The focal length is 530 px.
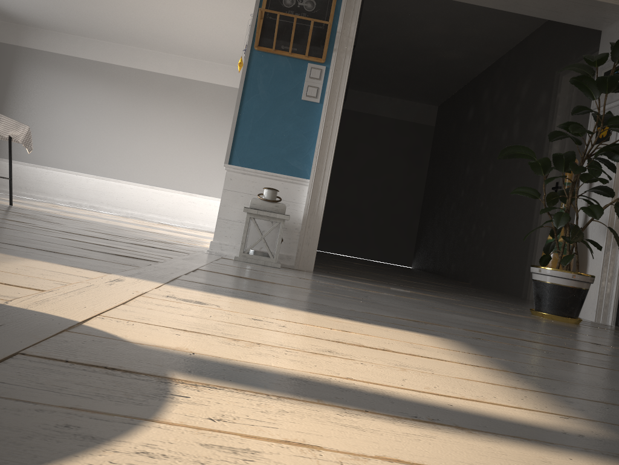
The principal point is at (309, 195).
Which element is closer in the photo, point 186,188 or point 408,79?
point 408,79

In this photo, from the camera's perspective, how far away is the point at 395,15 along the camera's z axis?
641 centimetres

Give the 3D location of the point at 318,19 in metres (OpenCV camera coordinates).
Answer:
(0.06, -1.22, 3.68)

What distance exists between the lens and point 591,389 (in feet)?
3.91

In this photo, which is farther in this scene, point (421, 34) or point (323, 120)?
point (421, 34)

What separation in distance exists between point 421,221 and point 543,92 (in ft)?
13.9

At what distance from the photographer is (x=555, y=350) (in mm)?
1760

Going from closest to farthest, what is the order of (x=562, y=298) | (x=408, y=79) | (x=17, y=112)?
(x=562, y=298), (x=408, y=79), (x=17, y=112)

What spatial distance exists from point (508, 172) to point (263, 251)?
3.89 meters

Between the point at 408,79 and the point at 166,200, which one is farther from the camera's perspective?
the point at 166,200

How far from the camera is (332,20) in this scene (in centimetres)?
368

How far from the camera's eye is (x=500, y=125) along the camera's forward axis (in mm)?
6656

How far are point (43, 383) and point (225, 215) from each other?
9.71ft

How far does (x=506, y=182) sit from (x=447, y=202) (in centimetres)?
210

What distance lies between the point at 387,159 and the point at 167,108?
4077 mm

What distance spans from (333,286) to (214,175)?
7163 millimetres

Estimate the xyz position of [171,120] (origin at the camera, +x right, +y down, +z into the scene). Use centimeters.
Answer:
(-248, -135, 959)

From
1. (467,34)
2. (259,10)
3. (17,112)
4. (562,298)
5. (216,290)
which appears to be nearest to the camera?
(216,290)

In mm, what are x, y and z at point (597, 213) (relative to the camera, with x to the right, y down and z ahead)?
(1613, 98, 2996)

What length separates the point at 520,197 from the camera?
571 cm

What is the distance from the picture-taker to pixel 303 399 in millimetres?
739

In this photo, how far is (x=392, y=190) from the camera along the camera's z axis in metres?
9.73

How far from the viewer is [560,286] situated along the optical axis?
3.10m
